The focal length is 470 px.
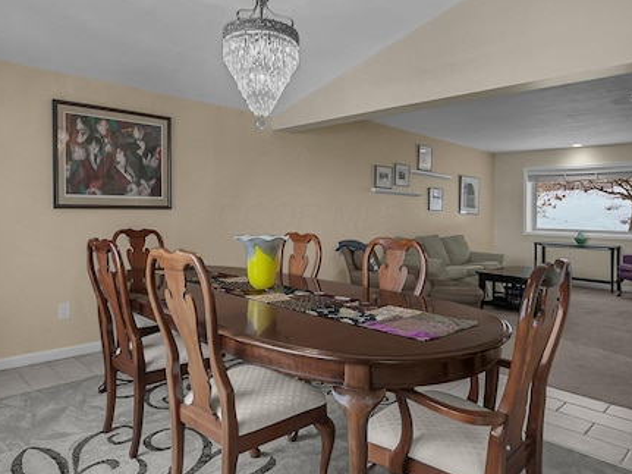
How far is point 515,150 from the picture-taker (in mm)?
8059

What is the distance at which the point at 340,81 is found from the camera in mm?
3913

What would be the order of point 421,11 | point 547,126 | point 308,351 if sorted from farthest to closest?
1. point 547,126
2. point 421,11
3. point 308,351

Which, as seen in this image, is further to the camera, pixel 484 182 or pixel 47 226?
pixel 484 182

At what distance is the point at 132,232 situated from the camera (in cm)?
329

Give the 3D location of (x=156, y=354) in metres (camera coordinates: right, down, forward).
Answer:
(-0.77, 0.56, 2.26)

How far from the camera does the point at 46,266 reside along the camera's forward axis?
3.42 m

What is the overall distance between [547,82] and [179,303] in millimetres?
2457

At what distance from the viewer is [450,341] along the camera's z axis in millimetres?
1516

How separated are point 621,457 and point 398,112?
8.61 ft

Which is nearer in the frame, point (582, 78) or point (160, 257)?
point (160, 257)

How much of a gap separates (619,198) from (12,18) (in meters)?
7.99

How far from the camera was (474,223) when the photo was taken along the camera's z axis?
8035mm

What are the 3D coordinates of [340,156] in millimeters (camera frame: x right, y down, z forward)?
(290, -954, 5457)

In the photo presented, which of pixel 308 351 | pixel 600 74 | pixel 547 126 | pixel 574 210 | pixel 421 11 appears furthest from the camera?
pixel 574 210

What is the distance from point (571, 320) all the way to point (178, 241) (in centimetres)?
409

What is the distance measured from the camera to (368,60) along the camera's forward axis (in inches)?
145

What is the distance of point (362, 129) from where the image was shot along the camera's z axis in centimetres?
571

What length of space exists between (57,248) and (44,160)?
2.14 ft

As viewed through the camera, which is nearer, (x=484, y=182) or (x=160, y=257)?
(x=160, y=257)

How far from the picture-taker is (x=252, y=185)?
4589mm

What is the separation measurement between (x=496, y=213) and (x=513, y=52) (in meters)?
6.09

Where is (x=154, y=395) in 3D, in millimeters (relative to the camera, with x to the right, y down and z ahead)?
(-967, 943, 2830)
